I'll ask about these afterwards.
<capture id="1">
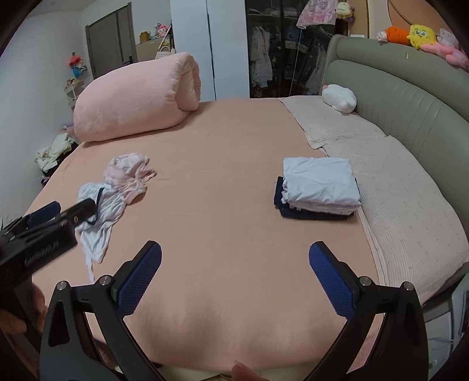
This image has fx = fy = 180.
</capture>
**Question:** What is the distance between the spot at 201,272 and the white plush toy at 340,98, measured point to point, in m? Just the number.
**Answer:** 1.04

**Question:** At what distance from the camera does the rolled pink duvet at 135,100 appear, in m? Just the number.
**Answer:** 0.72

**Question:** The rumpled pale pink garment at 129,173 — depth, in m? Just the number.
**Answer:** 0.54

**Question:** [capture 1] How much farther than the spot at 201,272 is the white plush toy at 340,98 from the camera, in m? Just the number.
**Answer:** 0.43

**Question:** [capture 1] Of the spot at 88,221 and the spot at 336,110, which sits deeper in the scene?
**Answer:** spot at 336,110

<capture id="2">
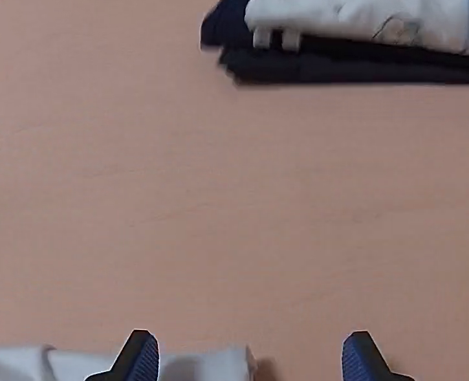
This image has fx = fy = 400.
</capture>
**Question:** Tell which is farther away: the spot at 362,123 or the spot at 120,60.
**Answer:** spot at 120,60

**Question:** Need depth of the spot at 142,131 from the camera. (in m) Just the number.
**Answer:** 0.26

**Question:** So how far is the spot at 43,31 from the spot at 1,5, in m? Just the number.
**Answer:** 0.33

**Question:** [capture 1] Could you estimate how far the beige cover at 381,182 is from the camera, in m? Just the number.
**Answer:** 0.42

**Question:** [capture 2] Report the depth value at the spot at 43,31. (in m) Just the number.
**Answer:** 0.44

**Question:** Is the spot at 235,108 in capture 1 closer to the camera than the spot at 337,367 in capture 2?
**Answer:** No.

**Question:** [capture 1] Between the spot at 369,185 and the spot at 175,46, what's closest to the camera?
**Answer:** spot at 369,185

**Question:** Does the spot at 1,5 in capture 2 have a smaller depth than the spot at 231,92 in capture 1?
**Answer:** Yes.

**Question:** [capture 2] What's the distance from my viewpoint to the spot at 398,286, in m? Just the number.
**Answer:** 0.16

